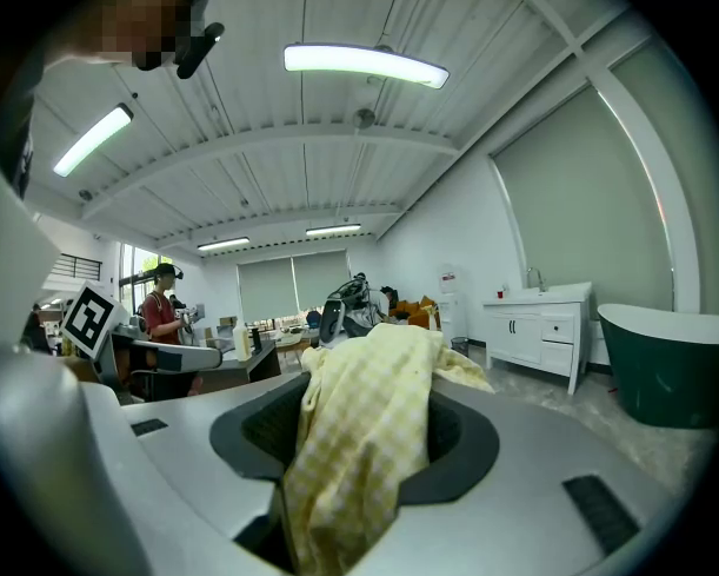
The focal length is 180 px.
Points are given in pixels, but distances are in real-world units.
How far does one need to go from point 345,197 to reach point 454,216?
6.347 feet

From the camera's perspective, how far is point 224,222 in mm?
2897

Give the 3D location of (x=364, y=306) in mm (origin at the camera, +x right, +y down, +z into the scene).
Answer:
(48, 190, 1788)

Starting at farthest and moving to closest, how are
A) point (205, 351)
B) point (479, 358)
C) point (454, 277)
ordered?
point (454, 277), point (479, 358), point (205, 351)

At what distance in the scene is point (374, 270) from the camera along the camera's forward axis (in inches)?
214.82

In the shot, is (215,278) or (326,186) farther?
(215,278)

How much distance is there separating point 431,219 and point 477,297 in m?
1.61

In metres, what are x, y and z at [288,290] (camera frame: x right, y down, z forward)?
(-2.091, 0.068, 5.050)

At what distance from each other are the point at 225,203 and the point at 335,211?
201.4 cm

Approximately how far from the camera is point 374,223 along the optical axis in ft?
15.06

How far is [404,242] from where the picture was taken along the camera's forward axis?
13.442 feet

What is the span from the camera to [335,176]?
245.4 centimetres

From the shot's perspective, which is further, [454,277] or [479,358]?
[454,277]

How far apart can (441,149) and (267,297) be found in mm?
5277

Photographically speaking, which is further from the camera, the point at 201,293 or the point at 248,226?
the point at 201,293

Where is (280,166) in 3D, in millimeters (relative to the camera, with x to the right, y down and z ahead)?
(-1042, -1628, 1994)

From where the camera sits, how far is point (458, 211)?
2414 mm

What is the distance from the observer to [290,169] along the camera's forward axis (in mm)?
2086

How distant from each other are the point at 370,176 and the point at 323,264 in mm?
3196

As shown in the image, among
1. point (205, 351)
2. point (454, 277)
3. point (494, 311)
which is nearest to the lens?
point (205, 351)

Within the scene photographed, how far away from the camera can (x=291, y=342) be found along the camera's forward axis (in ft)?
8.96

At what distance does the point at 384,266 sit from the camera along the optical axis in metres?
5.52

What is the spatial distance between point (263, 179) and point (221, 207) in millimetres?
1060
